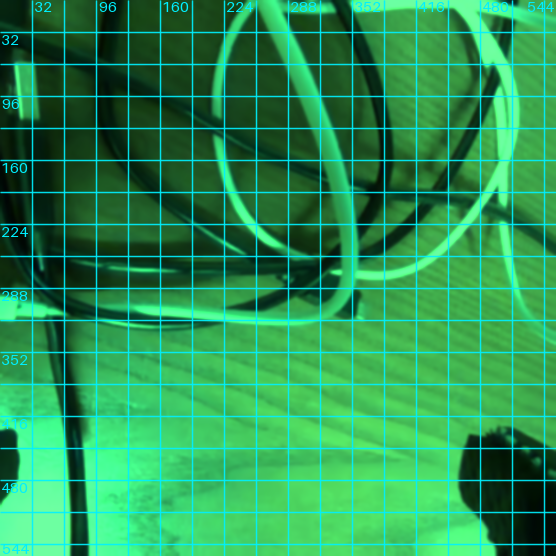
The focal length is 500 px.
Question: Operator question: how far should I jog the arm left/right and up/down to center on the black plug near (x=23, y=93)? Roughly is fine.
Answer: Left 55 millimeters, then up 59 millimeters

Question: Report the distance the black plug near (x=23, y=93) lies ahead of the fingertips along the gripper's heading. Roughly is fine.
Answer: Around 63 millimeters

